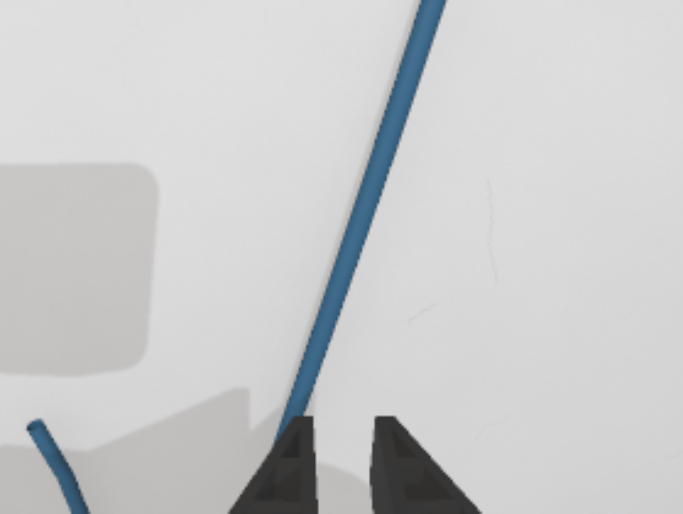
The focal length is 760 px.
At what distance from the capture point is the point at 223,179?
0.439ft

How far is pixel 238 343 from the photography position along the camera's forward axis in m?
0.149

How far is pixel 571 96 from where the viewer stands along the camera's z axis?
13.1 centimetres

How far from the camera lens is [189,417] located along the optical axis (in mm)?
156

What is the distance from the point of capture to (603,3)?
12.4 centimetres

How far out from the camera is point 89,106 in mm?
127
